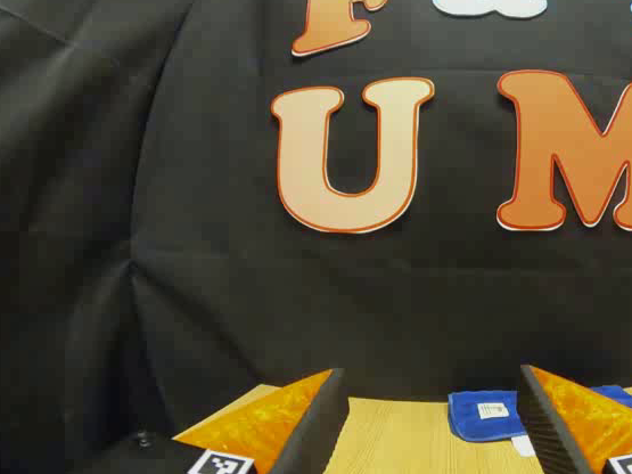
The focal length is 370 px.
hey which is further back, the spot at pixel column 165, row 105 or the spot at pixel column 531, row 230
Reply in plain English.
The spot at pixel column 165, row 105 is the more distant one.
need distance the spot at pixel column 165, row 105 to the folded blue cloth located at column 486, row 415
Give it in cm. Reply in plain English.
It's about 95 cm.
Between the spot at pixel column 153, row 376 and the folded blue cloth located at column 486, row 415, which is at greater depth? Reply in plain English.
The spot at pixel column 153, row 376, I'd say.
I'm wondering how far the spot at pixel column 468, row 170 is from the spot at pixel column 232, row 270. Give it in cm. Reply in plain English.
Best guess: 50 cm.
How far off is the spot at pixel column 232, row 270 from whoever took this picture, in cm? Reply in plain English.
Maybe 73 cm.
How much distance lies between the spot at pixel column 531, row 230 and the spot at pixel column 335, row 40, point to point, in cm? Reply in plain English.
Just about 58 cm.
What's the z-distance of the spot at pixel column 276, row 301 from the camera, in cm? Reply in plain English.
70 cm.
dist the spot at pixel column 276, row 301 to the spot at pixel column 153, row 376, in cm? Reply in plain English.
Straight line: 39 cm.
